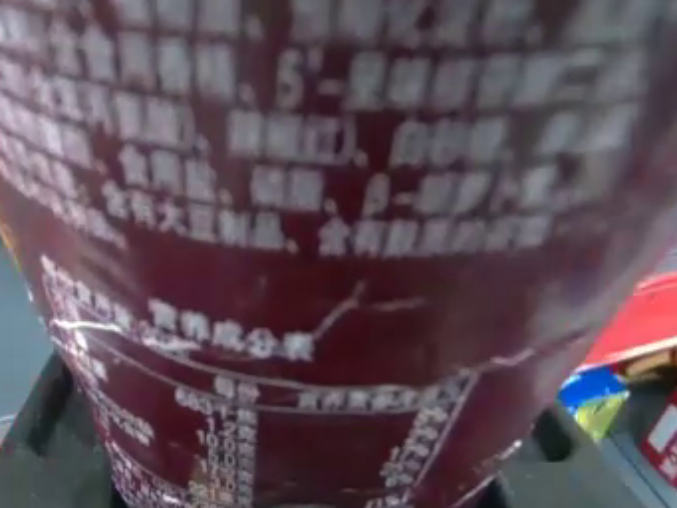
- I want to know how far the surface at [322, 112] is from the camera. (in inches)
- Its depth is about 1.4 in.
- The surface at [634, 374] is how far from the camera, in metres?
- Depth: 0.797 m.
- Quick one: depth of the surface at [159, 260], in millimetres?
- Roughly 42 mm.
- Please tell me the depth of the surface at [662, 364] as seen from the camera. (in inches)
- 31.5 in or so.
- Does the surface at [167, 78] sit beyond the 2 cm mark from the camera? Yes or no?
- yes
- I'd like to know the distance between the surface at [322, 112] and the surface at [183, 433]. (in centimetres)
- 3.3 cm or so.
